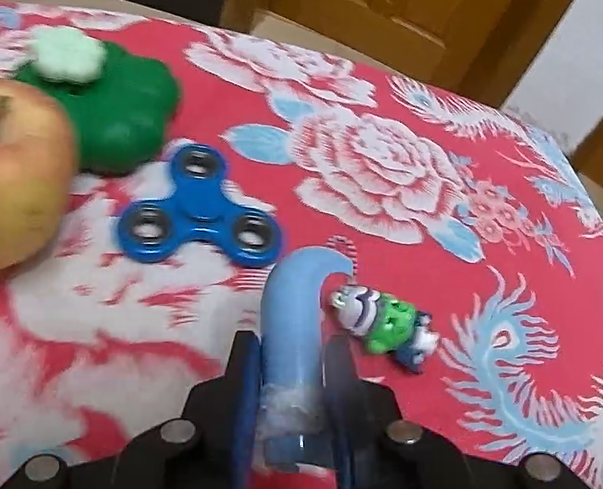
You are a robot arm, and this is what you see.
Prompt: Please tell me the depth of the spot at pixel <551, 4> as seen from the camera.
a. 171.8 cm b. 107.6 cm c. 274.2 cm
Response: b

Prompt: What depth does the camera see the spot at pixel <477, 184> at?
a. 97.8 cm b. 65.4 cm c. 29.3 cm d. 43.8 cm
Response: c

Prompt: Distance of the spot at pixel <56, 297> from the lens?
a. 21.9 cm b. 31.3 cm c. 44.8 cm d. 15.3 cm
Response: d

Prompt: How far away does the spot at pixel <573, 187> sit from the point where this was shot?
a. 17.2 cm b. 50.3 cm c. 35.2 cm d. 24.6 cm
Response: c

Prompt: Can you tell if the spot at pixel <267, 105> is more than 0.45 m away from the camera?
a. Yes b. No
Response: b

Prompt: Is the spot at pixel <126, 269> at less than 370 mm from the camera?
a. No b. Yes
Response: b

